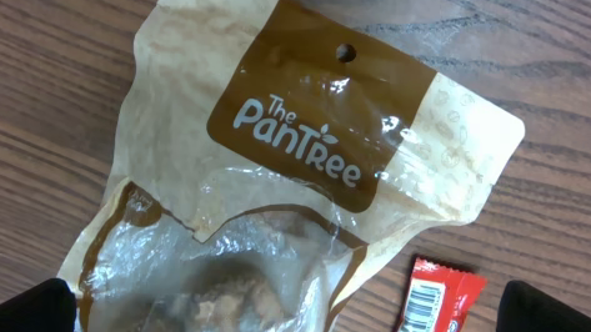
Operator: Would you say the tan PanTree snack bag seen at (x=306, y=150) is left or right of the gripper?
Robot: Right
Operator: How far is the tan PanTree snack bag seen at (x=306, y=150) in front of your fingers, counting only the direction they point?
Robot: About 6.9 centimetres
